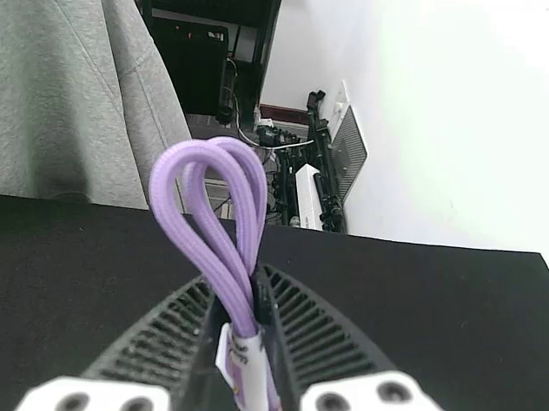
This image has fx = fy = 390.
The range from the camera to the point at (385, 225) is 106 centimetres.
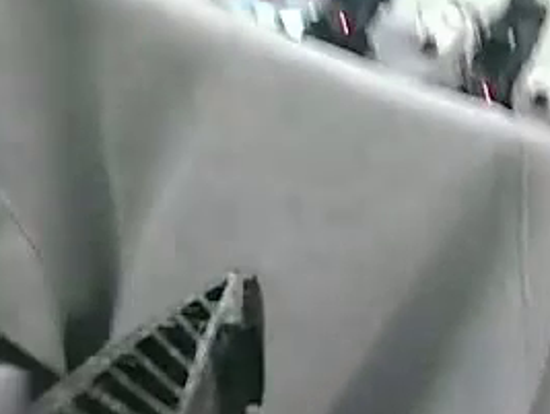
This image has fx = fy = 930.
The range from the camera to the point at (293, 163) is 58 centimetres.
